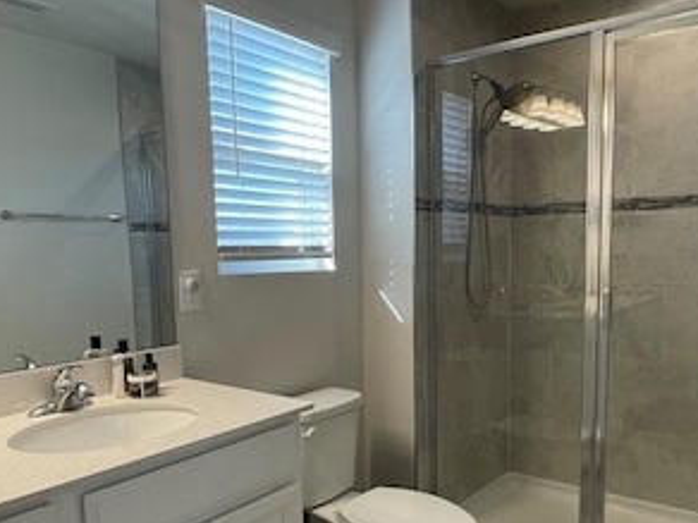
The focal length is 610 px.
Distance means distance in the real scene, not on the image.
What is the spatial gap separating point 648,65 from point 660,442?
163 centimetres

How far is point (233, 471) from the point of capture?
134 cm

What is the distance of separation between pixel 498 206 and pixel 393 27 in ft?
3.10

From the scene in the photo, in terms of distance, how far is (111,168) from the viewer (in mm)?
1754

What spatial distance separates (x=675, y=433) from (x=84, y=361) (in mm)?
2395

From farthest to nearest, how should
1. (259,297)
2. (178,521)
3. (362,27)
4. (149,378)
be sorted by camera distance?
(362,27)
(259,297)
(149,378)
(178,521)

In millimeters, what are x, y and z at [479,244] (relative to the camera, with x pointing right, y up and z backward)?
(606, 61, -2826)

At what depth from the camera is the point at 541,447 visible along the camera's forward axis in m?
2.90

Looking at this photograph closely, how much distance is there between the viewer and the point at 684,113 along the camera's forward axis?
257 centimetres

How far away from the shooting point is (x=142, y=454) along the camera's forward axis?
117 cm

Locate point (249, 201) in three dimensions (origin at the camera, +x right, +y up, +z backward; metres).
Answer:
(-0.33, 0.19, -2.13)

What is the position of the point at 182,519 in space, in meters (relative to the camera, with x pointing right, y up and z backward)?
(-0.34, -0.54, -1.23)

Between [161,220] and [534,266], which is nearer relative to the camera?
[161,220]

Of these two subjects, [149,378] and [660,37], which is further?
[660,37]

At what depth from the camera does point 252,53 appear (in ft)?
7.04

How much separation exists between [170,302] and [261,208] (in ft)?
1.59

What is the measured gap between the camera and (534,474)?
291cm

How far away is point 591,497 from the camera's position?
2.23 meters

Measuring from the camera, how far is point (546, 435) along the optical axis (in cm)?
289

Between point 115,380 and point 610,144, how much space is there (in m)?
1.84

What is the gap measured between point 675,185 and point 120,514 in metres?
2.46

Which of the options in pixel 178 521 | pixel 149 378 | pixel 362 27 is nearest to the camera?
pixel 178 521

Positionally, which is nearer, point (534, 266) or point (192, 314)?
point (192, 314)
